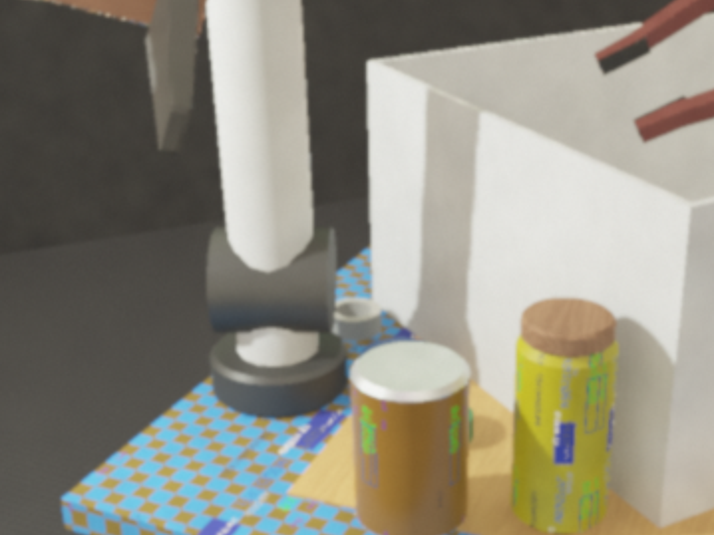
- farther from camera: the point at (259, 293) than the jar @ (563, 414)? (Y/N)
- Y
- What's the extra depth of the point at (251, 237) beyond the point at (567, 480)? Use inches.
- 5.2 in
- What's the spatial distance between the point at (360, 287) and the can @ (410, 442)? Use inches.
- 16.4 in
